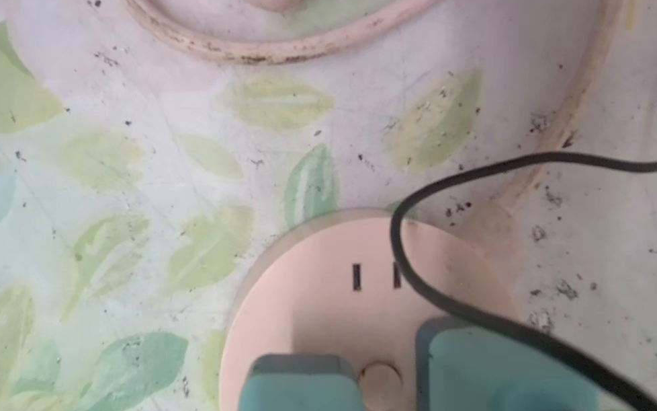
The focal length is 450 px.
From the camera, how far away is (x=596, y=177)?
0.591 ft

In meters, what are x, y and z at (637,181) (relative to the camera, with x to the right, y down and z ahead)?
(0.119, -0.009, 0.183)

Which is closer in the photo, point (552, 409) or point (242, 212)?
point (552, 409)

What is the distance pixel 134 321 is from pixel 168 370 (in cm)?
2.1

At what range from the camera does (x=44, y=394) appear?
6.06 inches

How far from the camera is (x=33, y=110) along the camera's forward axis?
14.8 cm

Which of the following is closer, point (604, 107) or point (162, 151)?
point (162, 151)

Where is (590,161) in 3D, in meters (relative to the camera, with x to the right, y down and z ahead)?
(0.099, -0.016, 0.179)

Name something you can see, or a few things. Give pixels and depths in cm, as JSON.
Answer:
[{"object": "pink socket", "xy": [318, 291], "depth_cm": 13.7}]

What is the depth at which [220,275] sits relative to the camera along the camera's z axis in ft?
0.527

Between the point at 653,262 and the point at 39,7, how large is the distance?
0.243m

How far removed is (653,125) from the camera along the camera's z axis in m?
0.182

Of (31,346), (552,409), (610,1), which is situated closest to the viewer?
(552,409)

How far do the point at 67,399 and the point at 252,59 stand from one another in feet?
0.429

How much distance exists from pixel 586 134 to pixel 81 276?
193 mm

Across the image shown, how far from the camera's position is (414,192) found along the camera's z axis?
169 mm

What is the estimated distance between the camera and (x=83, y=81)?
15.0 centimetres

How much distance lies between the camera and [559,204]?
0.179 metres
